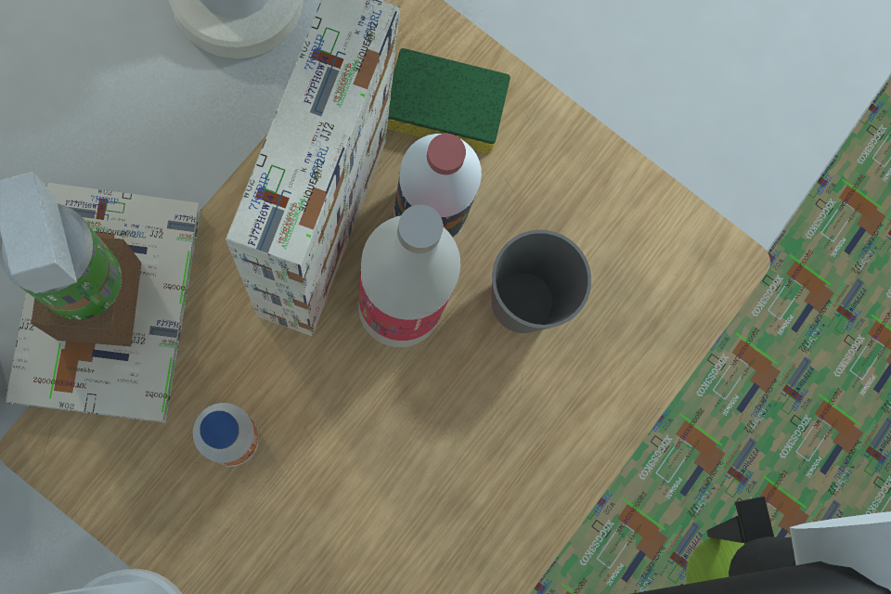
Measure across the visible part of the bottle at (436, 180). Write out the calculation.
Actual size: about 6.5 cm
Edges: (400, 167), (475, 194)
Size in the image = sqrt((475 - 400)^2 + (194 - 167)^2) = 80 px
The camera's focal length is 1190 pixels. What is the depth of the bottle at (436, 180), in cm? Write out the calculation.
Depth = focal length * actual size / size in the image = 1190 * 6.5 / 80 = 96.7 cm
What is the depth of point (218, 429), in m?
0.95
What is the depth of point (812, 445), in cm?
192.5
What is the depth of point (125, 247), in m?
0.98
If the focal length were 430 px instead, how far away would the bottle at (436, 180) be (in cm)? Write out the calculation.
Depth = focal length * actual size / size in the image = 430 * 6.5 / 80 = 34.9 cm
